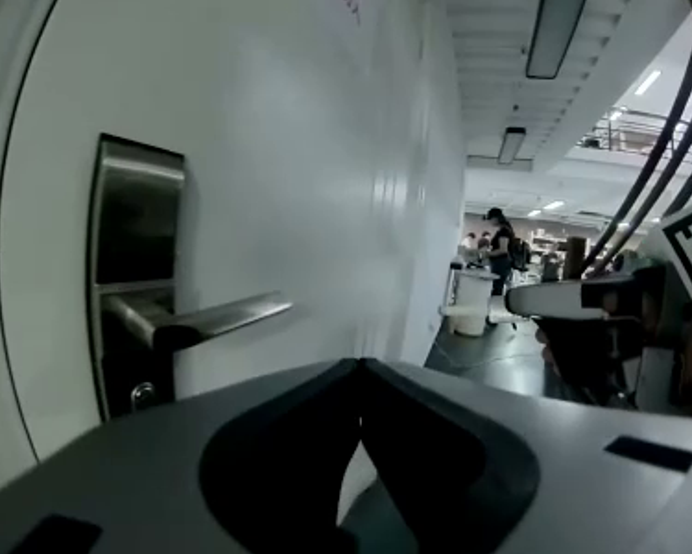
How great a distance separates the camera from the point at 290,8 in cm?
24.1

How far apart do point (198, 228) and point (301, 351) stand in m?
0.271

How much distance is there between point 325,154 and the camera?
15.47 inches

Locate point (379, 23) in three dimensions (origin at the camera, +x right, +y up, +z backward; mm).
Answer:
(72, 547, -450)

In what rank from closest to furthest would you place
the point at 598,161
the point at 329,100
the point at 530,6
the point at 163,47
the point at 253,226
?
the point at 163,47, the point at 253,226, the point at 329,100, the point at 530,6, the point at 598,161

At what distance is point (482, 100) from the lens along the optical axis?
222.9 centimetres

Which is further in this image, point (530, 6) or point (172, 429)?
point (530, 6)

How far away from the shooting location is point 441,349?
8.621ft

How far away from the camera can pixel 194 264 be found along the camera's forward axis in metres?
0.238

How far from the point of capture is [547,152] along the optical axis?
2.916 meters

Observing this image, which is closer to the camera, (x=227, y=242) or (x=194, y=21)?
(x=194, y=21)

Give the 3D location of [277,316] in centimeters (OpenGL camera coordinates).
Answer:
(-9.0, -5.4, -36.9)

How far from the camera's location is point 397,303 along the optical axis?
940mm

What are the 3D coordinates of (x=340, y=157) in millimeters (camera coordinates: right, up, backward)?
(-10, 198, -436)

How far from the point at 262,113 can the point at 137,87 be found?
140 millimetres

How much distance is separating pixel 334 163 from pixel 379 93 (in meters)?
0.253

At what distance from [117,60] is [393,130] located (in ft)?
2.068

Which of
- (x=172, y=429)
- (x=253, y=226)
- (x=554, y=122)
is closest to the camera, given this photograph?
(x=172, y=429)

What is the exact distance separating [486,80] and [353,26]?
228.6 cm

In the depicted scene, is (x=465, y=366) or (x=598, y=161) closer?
(x=465, y=366)

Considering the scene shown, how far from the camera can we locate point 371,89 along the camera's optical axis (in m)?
0.483

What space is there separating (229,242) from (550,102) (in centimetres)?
306.7

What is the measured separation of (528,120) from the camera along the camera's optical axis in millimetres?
2385
